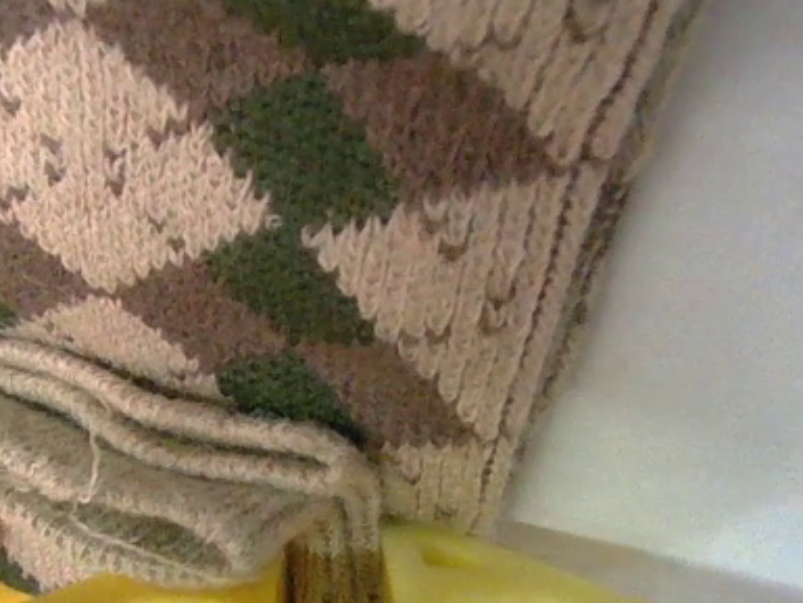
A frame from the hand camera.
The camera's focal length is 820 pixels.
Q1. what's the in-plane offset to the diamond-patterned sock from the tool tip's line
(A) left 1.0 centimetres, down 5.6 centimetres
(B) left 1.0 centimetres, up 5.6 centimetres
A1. (B) left 1.0 centimetres, up 5.6 centimetres

